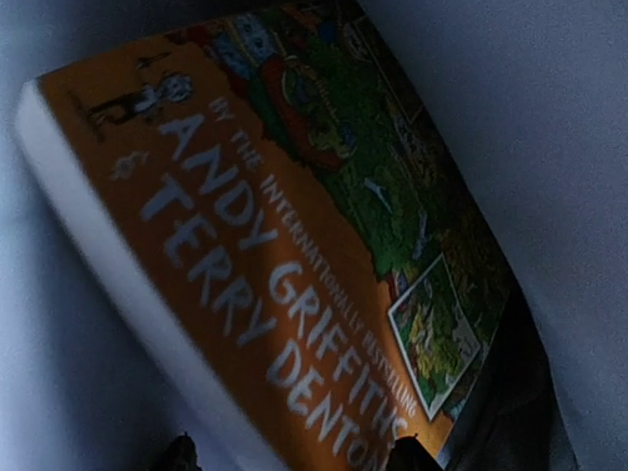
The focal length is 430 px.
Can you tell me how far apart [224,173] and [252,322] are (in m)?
0.029

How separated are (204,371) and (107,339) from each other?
2.9 centimetres

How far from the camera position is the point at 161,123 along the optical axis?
7.3 cm

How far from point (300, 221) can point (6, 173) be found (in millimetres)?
62

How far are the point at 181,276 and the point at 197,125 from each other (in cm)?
3.0

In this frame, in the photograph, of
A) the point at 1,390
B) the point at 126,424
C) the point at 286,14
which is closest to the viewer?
the point at 1,390

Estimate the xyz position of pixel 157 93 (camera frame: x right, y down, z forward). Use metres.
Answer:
(-0.029, -0.027, 0.073)

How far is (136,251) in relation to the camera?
0.064 m

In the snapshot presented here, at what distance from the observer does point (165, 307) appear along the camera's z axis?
0.065 m

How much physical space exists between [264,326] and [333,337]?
20mm

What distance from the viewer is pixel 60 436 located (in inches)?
2.76

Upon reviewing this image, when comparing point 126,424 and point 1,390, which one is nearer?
point 1,390

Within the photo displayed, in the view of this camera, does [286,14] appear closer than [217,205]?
No

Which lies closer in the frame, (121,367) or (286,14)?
(121,367)

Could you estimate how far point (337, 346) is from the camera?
0.092 metres

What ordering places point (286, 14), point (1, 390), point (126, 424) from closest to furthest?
point (1, 390)
point (126, 424)
point (286, 14)

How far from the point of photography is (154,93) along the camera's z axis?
0.239 ft

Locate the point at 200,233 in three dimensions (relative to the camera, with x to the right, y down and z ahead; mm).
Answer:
(-20, 0, 74)

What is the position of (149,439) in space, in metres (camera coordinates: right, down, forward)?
(-0.038, 0.048, 0.087)

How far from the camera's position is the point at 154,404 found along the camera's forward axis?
9.0 cm

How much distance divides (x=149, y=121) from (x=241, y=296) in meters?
0.036

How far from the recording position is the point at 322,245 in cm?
9.7

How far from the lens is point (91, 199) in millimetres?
61
